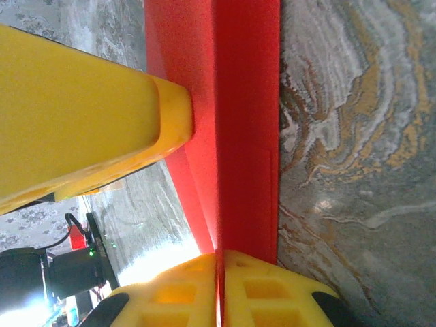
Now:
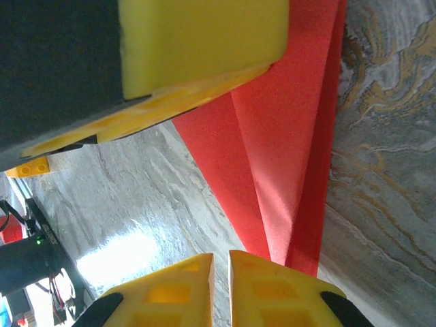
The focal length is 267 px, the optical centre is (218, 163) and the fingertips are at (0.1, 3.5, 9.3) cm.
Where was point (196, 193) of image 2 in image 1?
[187, 232]
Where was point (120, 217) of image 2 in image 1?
[140, 242]
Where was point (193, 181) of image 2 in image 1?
[184, 220]
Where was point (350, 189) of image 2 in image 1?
[304, 256]
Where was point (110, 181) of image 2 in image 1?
[133, 208]
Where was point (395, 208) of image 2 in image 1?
[348, 290]
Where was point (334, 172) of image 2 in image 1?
[290, 235]
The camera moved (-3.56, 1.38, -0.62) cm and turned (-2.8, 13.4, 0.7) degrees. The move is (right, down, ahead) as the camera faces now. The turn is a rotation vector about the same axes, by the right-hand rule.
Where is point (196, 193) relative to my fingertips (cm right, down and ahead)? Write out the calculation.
Match in image 1: (187, 232)
Lens distortion: small
Corrected for the turn = (187, 232) rotated by (2.8, -13.4, -0.7) degrees = (122, 222)
Parallax in x = 122 − 196 = -74 px
Pixels from centre = 122 − 218 = -96 px
Depth = (focal length × move right − pixels from centre × move ahead) / parallax = (267 × (-3.56) − (-96) × (-0.62)) / (-74) = (-950.52 − 59.52) / (-74) = -1010.04 / (-74) = 13.6 cm
Right of the camera = (x − centre x) × depth / focal length = (196 − 218) × 13.6 / 267 = -1.1 cm
Down from the camera = (y − centre y) × depth / focal length = (193 − 163) × 13.6 / 267 = 1.5 cm
From the fingertips = (right, down, depth) − fingertips = (-1.1, 1.5, 13.6) − (0.1, 3.5, 9.3) = (-1.2, -2.0, 4.3) cm
Between the fingers? no
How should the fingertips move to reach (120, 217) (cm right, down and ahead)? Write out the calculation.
Match in image 1: (140, 242)
Lens distortion: small
Corrected for the turn = (140, 242) rotated by (2.8, -13.4, -0.7) degrees = (69, 237)
Parallax in x = 69 − 120 = -51 px
Pixels from centre = 69 − 218 = -149 px
Depth = (focal length × move right − pixels from centre × move ahead) / parallax = (267 × (-3.56) − (-149) × (-0.62)) / (-51) = (-950.52 − 92.38) / (-51) = -1042.9 / (-51) = 20.4 cm
Right of the camera = (x − centre x) × depth / focal length = (120 − 218) × 20.4 / 267 = -7.5 cm
Down from the camera = (y − centre y) × depth / focal length = (217 − 163) × 20.4 / 267 = 4.1 cm
From the fingertips = (right, down, depth) − fingertips = (-7.5, 4.1, 20.4) − (0.1, 3.5, 9.3) = (-7.6, 0.6, 11.1) cm
Between the fingers? no
